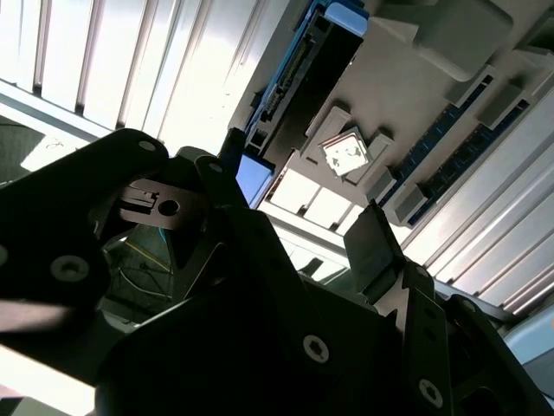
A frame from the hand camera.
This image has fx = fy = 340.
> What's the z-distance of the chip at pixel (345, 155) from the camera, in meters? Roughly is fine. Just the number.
0.31
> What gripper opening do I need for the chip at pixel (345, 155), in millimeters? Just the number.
37
